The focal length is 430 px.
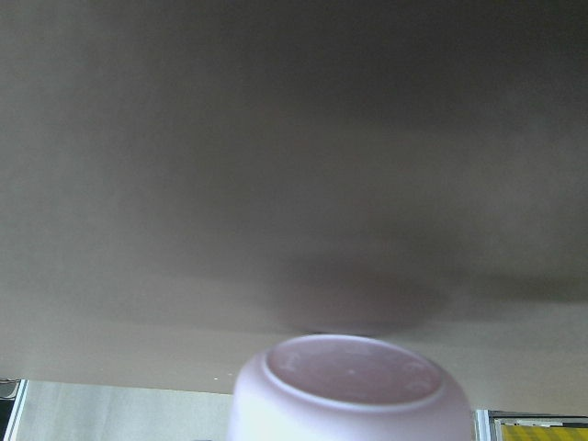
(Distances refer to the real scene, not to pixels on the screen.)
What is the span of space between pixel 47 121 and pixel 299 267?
1.84 inches

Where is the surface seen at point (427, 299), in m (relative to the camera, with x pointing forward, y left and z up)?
(0.091, -0.028, -0.016)

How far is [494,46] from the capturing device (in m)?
0.032

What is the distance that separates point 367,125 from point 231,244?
3.6cm

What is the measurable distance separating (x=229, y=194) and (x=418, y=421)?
0.207 feet

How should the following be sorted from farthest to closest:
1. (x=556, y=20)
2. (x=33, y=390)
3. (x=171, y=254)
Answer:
(x=33, y=390)
(x=171, y=254)
(x=556, y=20)

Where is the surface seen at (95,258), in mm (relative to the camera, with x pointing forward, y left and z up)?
(79, 37, -7)

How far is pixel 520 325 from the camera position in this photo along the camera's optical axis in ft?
0.346

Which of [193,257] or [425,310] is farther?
[425,310]

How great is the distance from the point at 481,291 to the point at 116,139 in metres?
0.071

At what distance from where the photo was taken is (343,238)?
6.5cm

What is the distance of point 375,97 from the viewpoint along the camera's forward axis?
0.037m

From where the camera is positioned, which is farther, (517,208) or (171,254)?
(171,254)

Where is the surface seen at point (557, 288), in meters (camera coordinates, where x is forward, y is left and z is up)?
(0.079, -0.049, -0.012)

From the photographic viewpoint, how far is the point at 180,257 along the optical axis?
0.076 m

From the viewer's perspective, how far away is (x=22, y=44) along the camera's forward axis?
3.4cm

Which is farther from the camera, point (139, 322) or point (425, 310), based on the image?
point (139, 322)

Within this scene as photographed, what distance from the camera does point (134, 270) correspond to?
8.5cm

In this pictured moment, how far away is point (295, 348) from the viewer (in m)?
0.108

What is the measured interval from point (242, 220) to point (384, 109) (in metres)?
0.029

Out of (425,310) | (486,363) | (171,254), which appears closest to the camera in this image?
(171,254)

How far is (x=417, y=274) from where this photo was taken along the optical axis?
0.077m

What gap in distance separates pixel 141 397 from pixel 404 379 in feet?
3.580
